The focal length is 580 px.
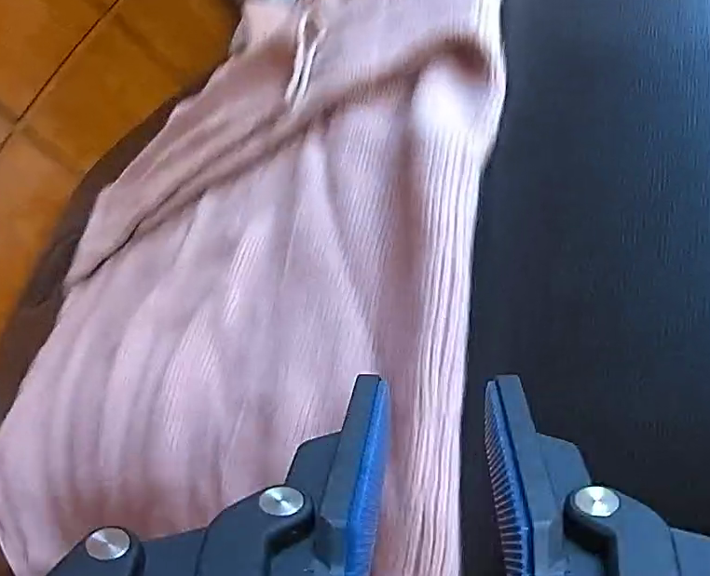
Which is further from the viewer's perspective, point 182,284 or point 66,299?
point 66,299

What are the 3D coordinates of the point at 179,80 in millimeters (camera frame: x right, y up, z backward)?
(-433, 484, -1278)

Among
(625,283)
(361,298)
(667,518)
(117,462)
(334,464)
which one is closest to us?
(334,464)

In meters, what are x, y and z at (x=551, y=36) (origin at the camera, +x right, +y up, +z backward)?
(0.106, 0.139, -0.284)

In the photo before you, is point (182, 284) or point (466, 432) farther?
point (182, 284)

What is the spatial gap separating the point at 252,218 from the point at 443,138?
15.6cm

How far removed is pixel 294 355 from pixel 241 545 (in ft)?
0.643

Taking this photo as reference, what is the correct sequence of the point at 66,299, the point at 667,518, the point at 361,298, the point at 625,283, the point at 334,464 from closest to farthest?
1. the point at 334,464
2. the point at 667,518
3. the point at 625,283
4. the point at 361,298
5. the point at 66,299

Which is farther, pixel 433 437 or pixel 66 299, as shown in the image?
pixel 66 299

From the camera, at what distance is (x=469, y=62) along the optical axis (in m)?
0.287

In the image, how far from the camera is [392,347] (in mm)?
226

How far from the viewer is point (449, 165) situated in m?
0.254

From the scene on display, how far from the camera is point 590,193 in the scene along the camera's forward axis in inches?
8.49

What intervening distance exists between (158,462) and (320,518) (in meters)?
0.254

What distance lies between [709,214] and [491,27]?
0.591ft

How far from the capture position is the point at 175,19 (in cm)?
127.9

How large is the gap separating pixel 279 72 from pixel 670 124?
319 millimetres

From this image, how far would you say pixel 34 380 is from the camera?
0.525 m

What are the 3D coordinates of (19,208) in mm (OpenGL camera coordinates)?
(-640, 132, -952)

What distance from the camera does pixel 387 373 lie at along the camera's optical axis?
222mm

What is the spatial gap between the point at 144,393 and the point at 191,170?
0.204 meters

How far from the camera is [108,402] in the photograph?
0.377 m

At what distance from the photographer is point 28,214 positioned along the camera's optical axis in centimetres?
96.6
